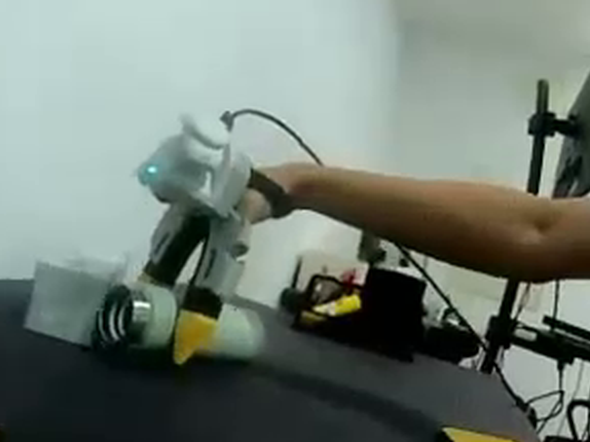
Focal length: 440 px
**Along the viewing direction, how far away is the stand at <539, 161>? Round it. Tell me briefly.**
Looking through the camera, the stand at <539, 161> is about 96 centimeters away.

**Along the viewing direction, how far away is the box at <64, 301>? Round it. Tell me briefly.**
Looking through the camera, the box at <64, 301> is about 34 centimeters away.

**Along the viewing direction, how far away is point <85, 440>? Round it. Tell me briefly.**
Looking through the camera, point <85, 440> is about 19 centimeters away.

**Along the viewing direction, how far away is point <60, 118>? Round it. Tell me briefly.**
Looking through the camera, point <60, 118> is about 53 centimeters away.

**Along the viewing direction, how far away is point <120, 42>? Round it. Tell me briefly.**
Looking through the camera, point <120, 42> is about 60 centimeters away.

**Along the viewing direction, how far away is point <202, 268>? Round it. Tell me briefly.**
Looking through the camera, point <202, 268> is about 35 centimeters away.

